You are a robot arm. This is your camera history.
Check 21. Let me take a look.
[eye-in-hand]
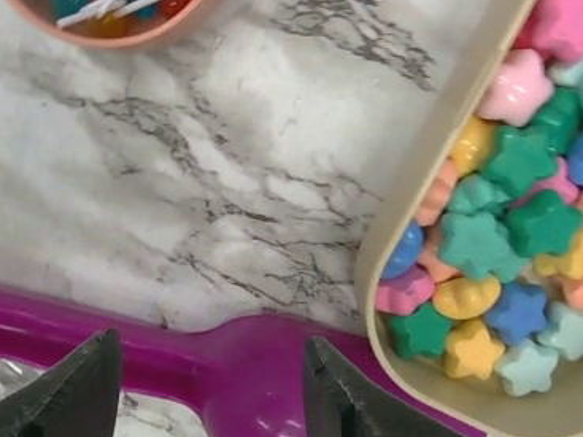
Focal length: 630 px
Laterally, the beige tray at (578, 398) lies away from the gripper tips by 131 millimeters to the right.
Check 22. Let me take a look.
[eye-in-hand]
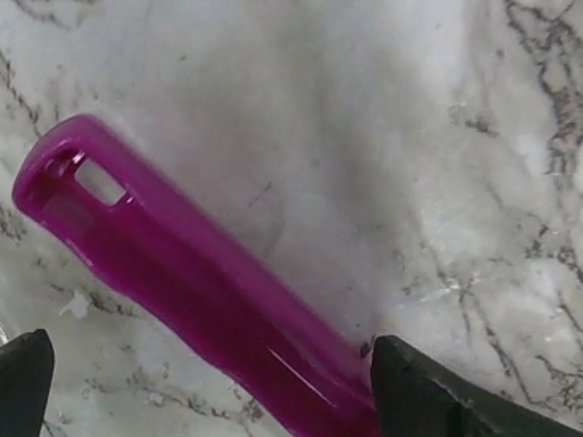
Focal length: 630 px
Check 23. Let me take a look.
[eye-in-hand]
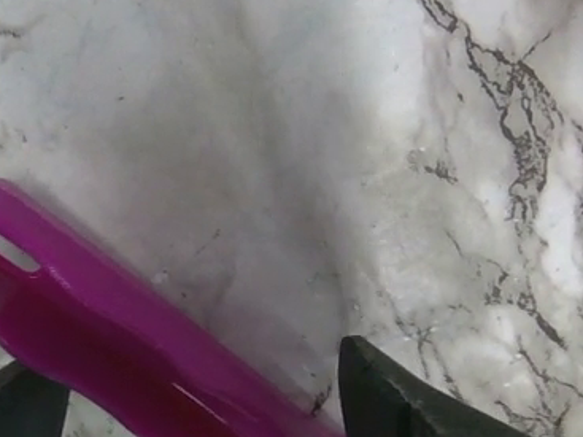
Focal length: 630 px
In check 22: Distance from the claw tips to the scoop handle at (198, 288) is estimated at 23 millimeters.
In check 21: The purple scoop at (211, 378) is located 80 millimeters from the end effector's fingertips.
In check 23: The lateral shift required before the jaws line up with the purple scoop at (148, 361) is 10 millimeters to the left.
